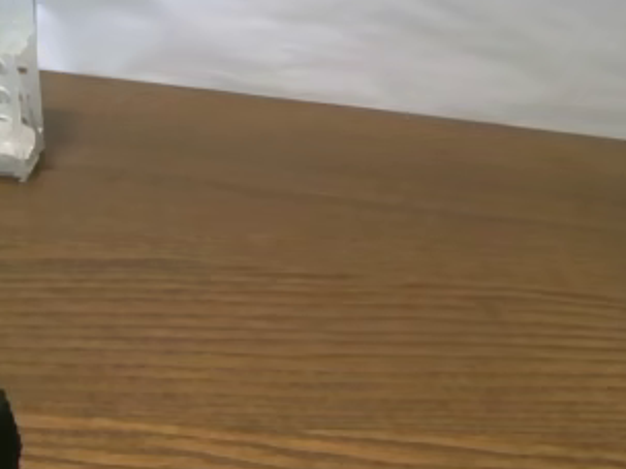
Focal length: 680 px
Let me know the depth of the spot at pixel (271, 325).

0.375 m.

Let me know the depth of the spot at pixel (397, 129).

0.611 m.

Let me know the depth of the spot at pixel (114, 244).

0.417 m.

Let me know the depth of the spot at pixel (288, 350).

0.361 m.

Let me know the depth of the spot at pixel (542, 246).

0.479 m.

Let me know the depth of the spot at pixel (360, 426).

0.325 m.

